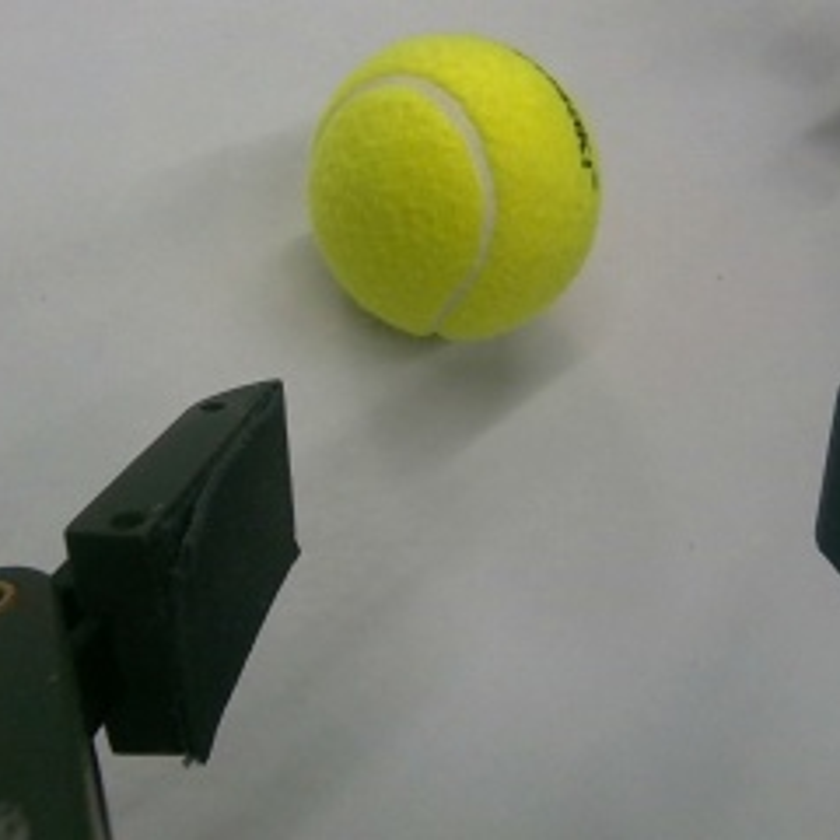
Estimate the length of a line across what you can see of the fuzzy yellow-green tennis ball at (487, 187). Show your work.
Actual size: about 6.0 cm
Edge pixels: (309, 187), (596, 187)
Apparent size = 596 - 309 = 287 px
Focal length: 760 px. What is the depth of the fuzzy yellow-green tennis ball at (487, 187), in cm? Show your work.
Depth = focal length * actual size / apparent size = 760 * 6.0 / 287 = 15.9 cm
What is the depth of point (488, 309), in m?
0.164
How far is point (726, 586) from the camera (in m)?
0.192
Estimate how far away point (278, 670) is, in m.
0.148
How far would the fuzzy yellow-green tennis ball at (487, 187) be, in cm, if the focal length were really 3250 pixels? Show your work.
Depth = focal length * actual size / apparent size = 3250 * 6.0 / 287 = 67.9 cm
